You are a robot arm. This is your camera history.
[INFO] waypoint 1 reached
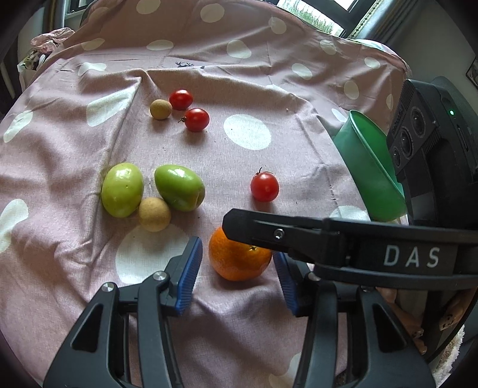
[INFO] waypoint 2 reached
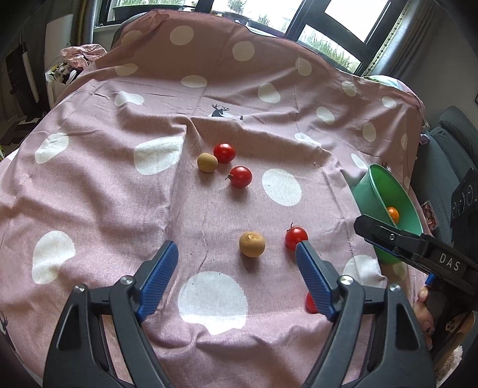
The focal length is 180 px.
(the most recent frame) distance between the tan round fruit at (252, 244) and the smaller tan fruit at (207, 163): 11.5 cm
